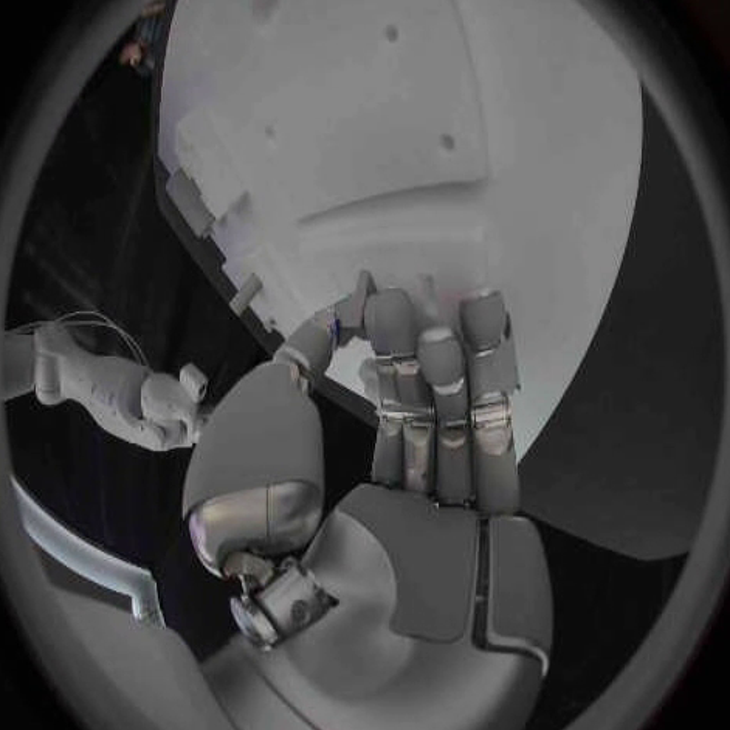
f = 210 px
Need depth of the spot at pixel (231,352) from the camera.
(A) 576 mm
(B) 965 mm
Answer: B
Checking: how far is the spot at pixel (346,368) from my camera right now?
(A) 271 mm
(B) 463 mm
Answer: A
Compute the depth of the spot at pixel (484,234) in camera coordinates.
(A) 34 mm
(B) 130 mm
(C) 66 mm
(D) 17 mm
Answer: C
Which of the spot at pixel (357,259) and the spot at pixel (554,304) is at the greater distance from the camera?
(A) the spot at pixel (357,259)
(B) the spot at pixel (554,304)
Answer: A
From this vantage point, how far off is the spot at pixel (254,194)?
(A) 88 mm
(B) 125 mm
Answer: B
